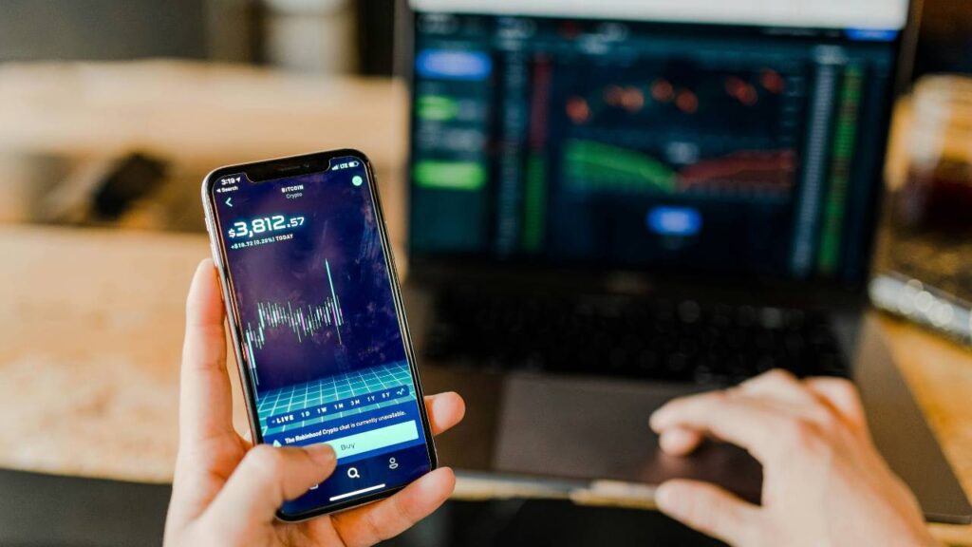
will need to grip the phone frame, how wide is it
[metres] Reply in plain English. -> Somewhere near 0.078m.
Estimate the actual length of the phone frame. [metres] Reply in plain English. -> About 0.159m, I think.
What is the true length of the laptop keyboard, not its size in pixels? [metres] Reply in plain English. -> around 0.238m
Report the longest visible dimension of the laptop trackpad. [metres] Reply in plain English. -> It measures roughly 0.136m.
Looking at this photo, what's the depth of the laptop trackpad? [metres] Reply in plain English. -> Approximately 0.677m.
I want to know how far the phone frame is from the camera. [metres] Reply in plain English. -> Depth: 0.578m.
